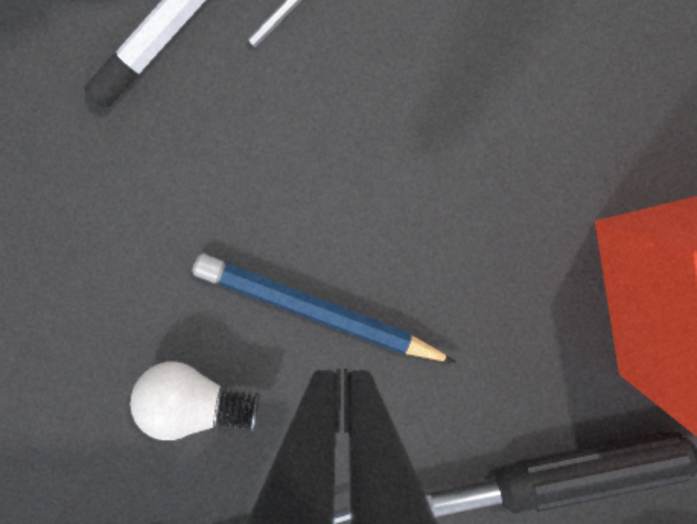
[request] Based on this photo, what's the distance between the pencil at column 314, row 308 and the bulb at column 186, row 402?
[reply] ~1.8 inches
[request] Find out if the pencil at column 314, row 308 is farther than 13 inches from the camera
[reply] Nope
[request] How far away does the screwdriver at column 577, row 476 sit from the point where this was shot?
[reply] ~7.5 inches
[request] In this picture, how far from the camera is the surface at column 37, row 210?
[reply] ~7.1 inches
